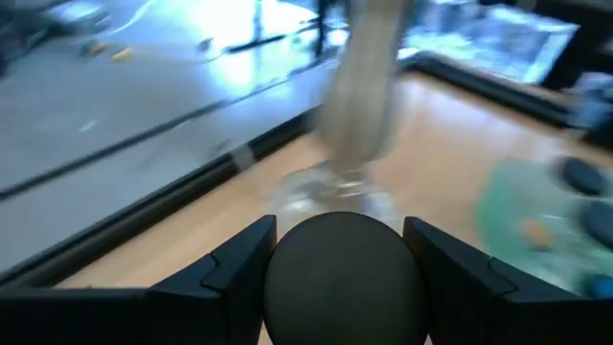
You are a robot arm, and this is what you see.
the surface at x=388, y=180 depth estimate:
0.38 metres
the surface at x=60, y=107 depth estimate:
1.80 metres
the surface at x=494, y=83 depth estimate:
0.62 metres
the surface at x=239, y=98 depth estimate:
2.15 metres
